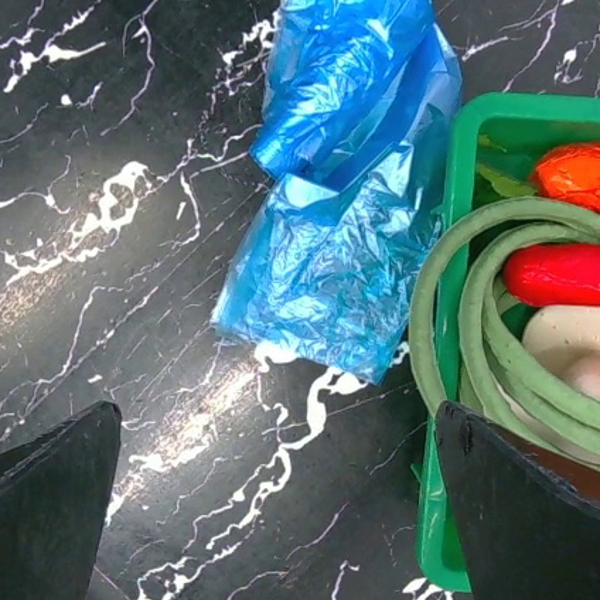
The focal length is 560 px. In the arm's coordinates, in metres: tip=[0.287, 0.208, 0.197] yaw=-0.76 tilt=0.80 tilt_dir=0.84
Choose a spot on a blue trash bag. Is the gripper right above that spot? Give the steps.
Blue trash bag: at (362, 71)
Going straight down, the gripper lands at: (290, 355)
Error right in the picture: about 0.038 m
Error up in the picture: about 0.150 m
Picture right, in the arm's axes = (cos(yaw), sin(yaw)) = (cos(-0.76), sin(-0.76)) = (0.725, -0.689)
Picture up, in the arm's axes = (-sin(yaw), cos(yaw)) = (0.689, 0.725)
Move = error right * picture right + error up * picture up = 0.038 * (0.725, -0.689) + 0.150 * (0.689, 0.725) = (0.131, 0.083) m
Target = tip + move = (0.287, 0.208) + (0.131, 0.083) = (0.418, 0.291) m
Distance to move = sqrt(0.131^2 + 0.083^2) = 0.155 m
Lined up (within 0.02 m)? 0.155 >= 0.02, so no
